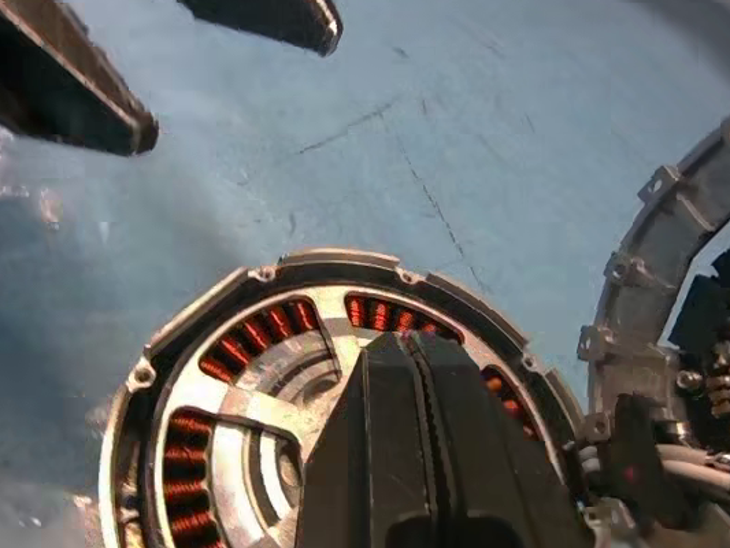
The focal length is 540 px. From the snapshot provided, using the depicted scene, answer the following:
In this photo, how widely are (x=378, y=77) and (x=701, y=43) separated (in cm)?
26.4

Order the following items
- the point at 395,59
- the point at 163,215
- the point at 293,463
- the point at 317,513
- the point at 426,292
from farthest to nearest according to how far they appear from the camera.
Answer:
the point at 395,59 > the point at 163,215 > the point at 426,292 > the point at 293,463 > the point at 317,513

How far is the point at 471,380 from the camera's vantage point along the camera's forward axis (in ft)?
0.262

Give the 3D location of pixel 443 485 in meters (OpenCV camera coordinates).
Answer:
(0.009, 0.025, 0.062)

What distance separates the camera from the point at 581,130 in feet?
0.826

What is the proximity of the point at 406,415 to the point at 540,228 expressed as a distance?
15.1 cm

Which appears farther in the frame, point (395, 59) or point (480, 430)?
point (395, 59)

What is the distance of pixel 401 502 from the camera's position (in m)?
0.060

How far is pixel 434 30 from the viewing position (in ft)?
0.848

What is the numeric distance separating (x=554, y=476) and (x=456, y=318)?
0.058m

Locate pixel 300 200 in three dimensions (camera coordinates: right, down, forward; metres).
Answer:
(-0.021, -0.023, 0.173)

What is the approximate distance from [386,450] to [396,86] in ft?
0.606

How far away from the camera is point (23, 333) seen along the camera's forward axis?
0.124 metres

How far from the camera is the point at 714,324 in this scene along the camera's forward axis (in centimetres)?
10.2

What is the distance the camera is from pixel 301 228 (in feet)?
0.549

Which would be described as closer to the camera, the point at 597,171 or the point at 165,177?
the point at 165,177

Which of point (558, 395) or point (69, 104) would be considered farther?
point (558, 395)

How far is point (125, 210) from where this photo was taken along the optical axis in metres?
0.152

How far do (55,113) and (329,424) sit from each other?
0.061 m

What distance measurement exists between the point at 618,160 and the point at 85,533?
0.246m

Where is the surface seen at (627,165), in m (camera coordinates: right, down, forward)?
(0.119, -0.049, 0.249)

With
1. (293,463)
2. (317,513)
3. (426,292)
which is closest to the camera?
(317,513)

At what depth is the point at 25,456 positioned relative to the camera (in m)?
0.111
